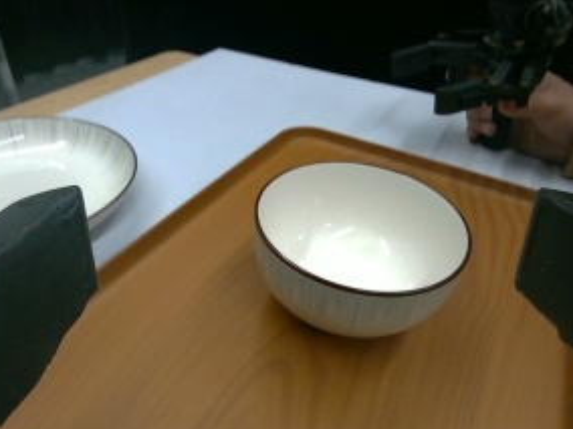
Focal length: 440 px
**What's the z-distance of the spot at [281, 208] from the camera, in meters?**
I'd estimate 0.262 meters.

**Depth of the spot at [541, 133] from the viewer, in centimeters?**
I'd say 42.5 centimeters.

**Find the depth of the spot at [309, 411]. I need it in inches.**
I'd say 8.3 inches.

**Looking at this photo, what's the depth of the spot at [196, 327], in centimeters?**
24.7 centimeters or so.

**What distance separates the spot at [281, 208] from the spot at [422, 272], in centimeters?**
It's about 8.8 centimeters.

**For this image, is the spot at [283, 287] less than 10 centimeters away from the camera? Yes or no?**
no

